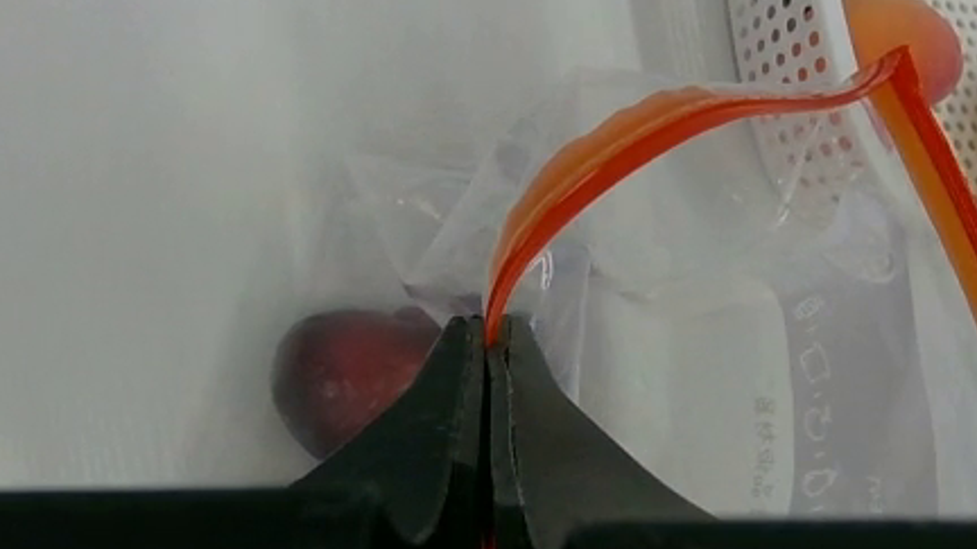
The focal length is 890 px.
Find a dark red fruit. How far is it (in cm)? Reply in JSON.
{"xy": [347, 362], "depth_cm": 29.8}
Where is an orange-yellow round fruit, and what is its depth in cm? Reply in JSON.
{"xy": [885, 16], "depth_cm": 37.9}
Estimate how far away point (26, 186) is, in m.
0.30
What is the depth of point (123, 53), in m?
0.32
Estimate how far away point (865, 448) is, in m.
0.42
